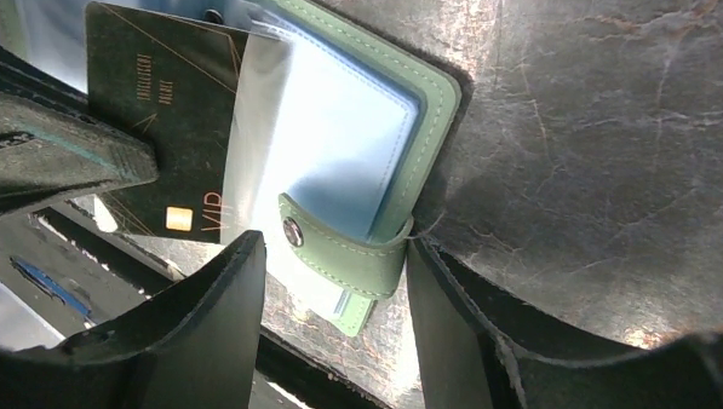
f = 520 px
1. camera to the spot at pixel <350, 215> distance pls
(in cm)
15.4 cm
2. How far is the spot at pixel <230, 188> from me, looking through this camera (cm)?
17.5 cm
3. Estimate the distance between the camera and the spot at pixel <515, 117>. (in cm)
12.1 cm
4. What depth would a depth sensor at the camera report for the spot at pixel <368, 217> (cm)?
15.0 cm
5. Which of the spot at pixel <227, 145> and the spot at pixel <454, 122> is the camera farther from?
the spot at pixel <227, 145>
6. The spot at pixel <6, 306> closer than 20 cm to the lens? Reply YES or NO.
NO
